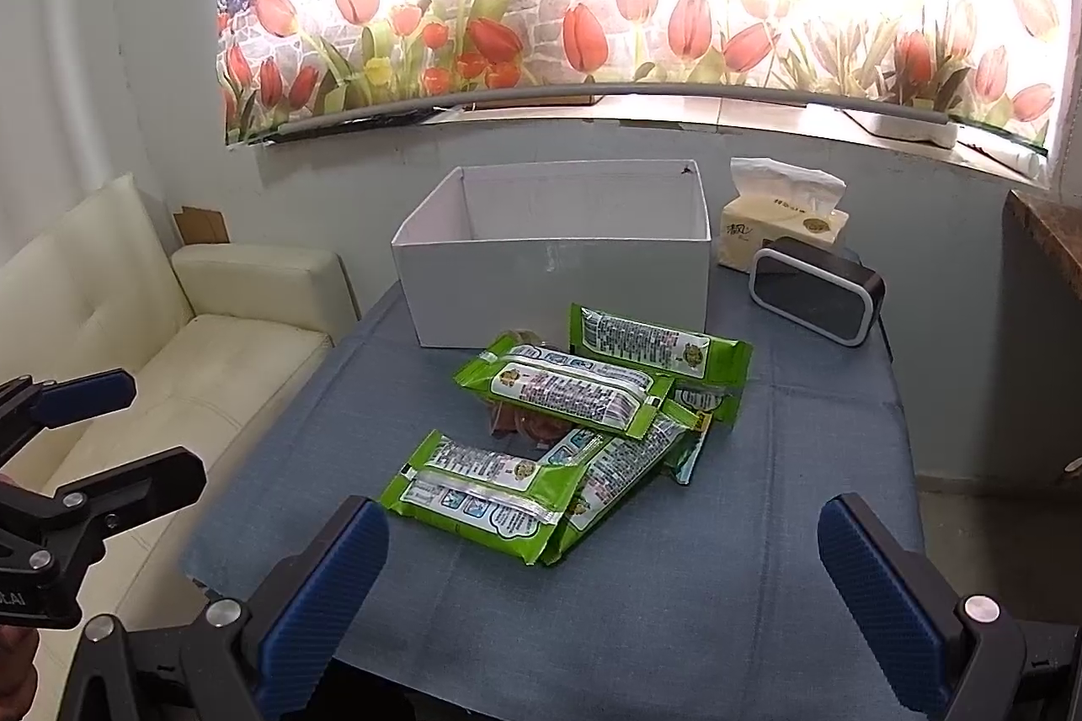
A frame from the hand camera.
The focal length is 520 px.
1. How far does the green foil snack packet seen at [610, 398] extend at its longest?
Approximately 15.0 cm
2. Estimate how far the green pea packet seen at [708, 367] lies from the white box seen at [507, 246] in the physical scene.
Approximately 19.6 cm
